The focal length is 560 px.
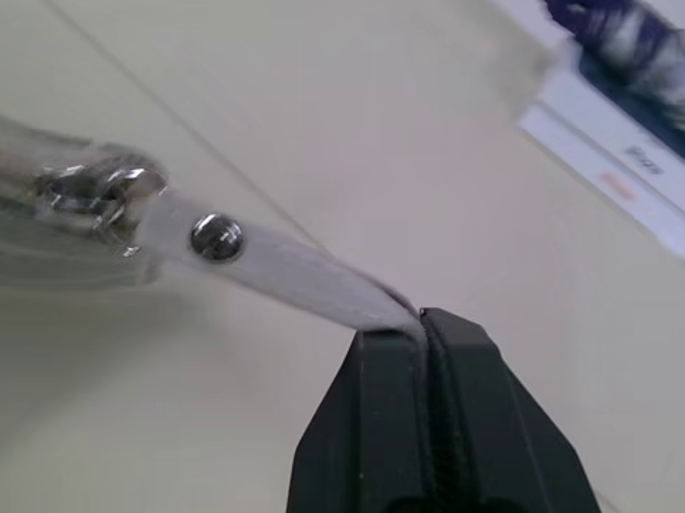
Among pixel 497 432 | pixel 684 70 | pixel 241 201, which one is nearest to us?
pixel 497 432

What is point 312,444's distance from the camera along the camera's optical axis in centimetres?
6.6

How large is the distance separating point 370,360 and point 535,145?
375mm

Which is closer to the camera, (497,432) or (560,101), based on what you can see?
(497,432)

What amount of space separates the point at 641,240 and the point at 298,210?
0.890ft

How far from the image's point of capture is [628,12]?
1.245ft

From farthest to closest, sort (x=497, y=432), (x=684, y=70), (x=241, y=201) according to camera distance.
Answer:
1. (x=684, y=70)
2. (x=241, y=201)
3. (x=497, y=432)

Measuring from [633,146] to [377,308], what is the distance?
0.369 metres

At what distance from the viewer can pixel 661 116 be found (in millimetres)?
404

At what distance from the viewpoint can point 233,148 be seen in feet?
0.902

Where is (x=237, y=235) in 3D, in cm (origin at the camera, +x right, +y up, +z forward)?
(-1.4, 0.3, 7.5)

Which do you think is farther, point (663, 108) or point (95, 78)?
point (663, 108)

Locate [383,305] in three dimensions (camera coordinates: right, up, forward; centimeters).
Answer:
(0.6, -0.7, 8.2)

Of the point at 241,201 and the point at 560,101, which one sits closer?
the point at 241,201

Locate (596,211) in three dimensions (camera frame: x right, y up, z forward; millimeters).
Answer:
(181, 32, 394)

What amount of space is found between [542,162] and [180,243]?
370 millimetres

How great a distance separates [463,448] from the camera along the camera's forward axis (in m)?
0.062

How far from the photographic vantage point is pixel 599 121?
38.4 cm

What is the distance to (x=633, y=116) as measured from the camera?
1.253 feet

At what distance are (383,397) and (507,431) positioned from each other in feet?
0.049

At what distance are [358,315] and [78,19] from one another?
26.8 centimetres

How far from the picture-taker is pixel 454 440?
6.3cm

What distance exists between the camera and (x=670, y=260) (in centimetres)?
40.1
